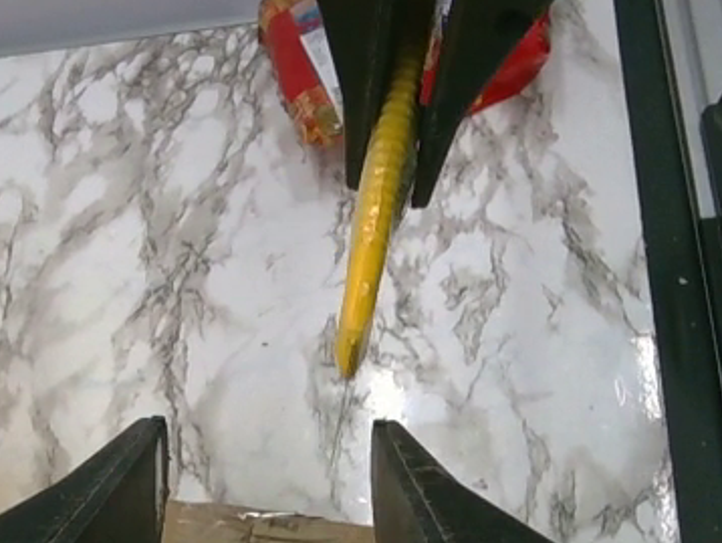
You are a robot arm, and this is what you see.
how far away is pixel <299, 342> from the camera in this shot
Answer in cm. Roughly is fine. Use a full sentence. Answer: In this image, the depth of pixel <299, 342> is roughly 54 cm.
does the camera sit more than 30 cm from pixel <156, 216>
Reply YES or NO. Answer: YES
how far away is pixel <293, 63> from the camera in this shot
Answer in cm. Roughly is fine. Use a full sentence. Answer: The depth of pixel <293, 63> is 60 cm.
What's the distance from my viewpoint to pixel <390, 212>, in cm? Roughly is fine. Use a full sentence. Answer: Looking through the camera, pixel <390, 212> is about 20 cm away.
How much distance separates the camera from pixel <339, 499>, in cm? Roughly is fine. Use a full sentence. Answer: From the viewpoint of this photo, pixel <339, 499> is 48 cm away.
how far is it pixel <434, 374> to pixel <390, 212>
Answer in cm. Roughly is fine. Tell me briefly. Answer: Straight-line distance, pixel <434, 374> to pixel <390, 212>: 33 cm.
